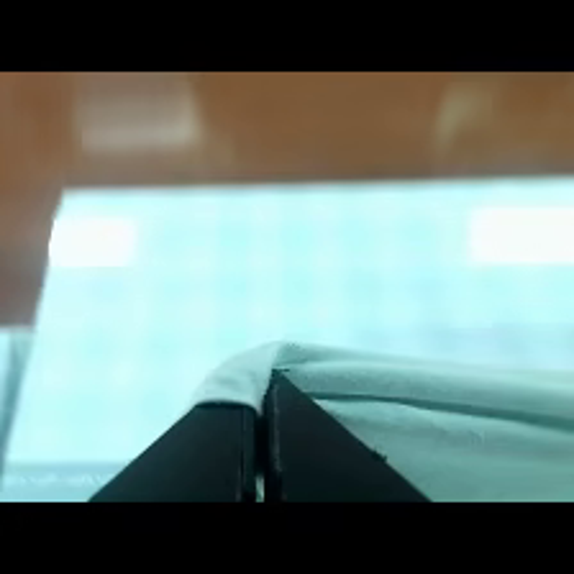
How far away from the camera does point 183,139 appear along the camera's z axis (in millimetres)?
671
